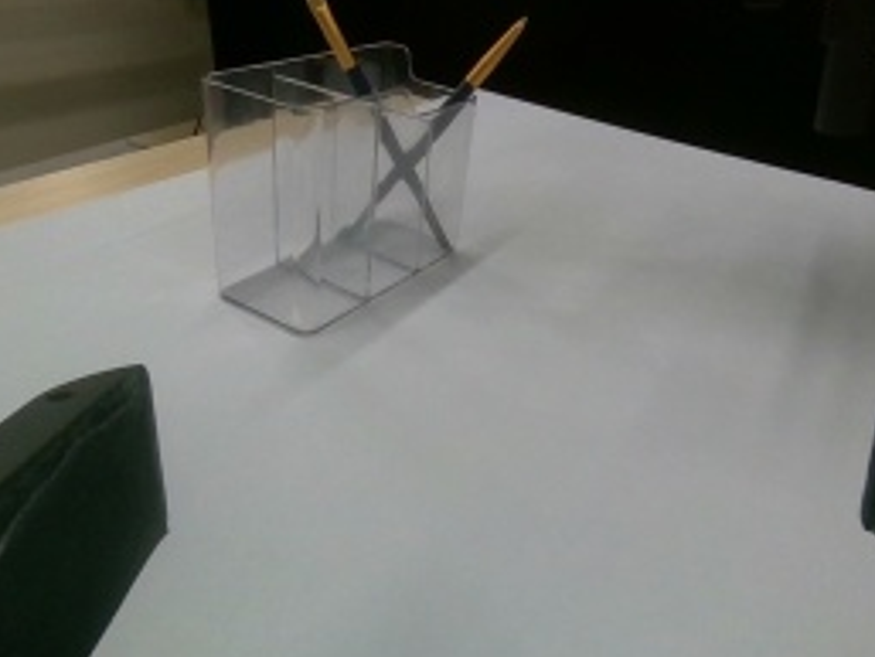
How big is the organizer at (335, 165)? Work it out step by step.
Real size ≈ 12.6 cm
Edge pixels: (336, 58), (353, 309)
Size in the image = √((353 − 336)² + (309 − 58)²) = 252 px
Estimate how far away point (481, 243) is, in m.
0.423
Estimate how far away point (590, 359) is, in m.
0.331
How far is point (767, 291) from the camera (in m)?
0.407
